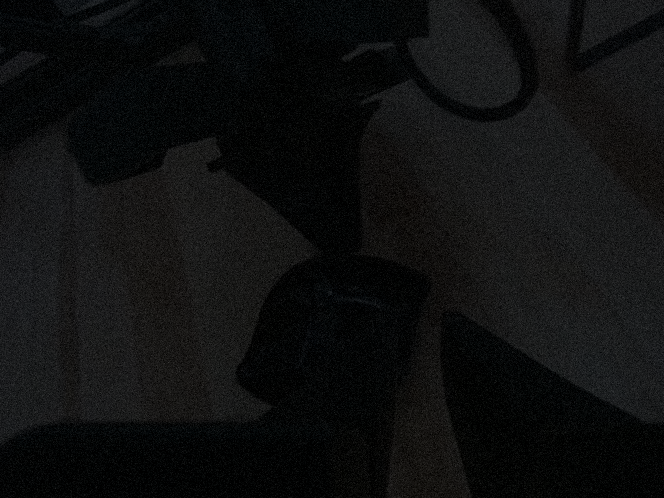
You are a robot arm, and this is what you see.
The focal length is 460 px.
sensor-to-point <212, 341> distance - 29 centimeters
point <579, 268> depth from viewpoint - 22 centimeters
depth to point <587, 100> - 26 centimeters
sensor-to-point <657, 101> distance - 24 centimeters
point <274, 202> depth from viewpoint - 23 centimeters
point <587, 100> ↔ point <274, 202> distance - 19 centimeters
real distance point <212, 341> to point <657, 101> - 30 centimeters
